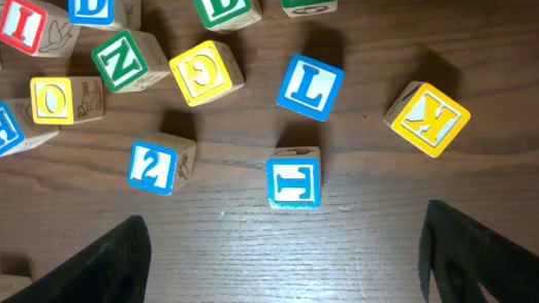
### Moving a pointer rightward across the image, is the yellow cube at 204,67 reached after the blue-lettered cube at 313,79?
No.

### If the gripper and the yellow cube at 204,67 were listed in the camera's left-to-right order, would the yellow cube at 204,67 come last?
No.

